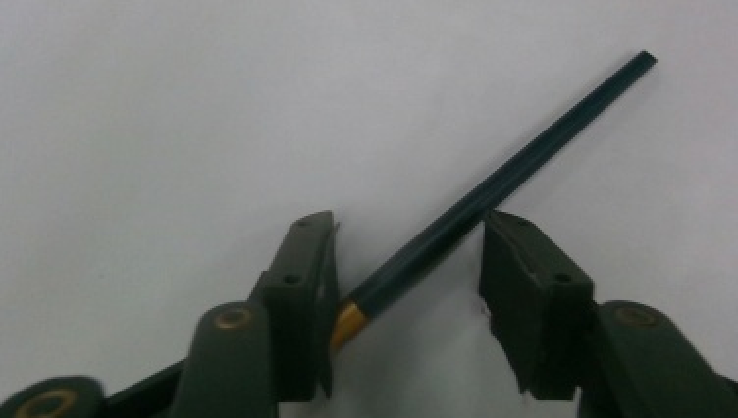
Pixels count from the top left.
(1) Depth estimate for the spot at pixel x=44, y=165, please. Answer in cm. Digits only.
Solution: 11.7
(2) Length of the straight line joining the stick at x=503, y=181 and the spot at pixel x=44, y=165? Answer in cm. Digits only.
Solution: 12.5
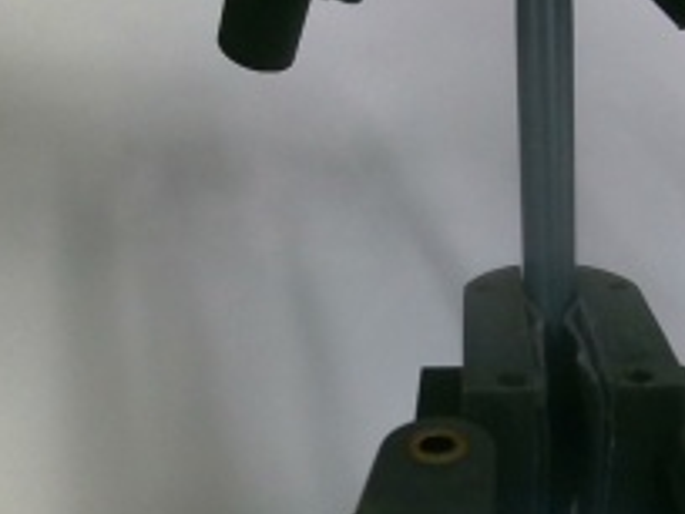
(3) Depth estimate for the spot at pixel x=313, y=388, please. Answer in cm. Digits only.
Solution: 22.4
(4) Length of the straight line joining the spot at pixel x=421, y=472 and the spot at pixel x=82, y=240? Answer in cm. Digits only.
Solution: 23.8
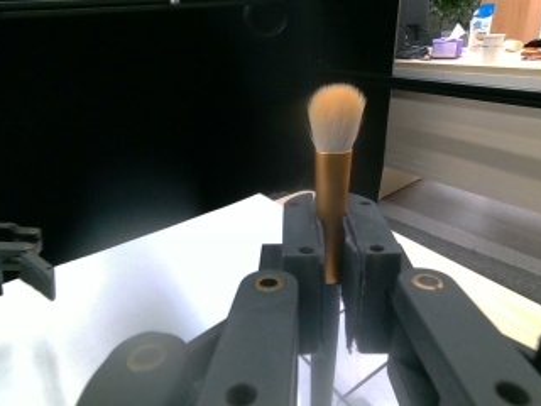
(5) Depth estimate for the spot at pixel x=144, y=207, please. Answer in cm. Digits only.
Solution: 131.1
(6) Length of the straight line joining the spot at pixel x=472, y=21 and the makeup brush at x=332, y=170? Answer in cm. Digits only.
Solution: 196.1
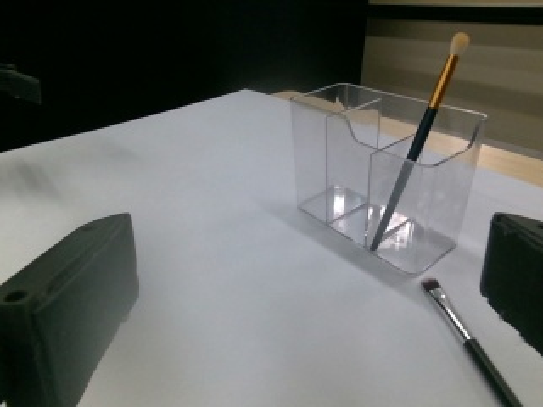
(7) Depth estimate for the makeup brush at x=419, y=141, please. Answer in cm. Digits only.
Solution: 24.9
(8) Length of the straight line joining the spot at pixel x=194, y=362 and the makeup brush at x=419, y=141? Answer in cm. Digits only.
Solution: 20.0
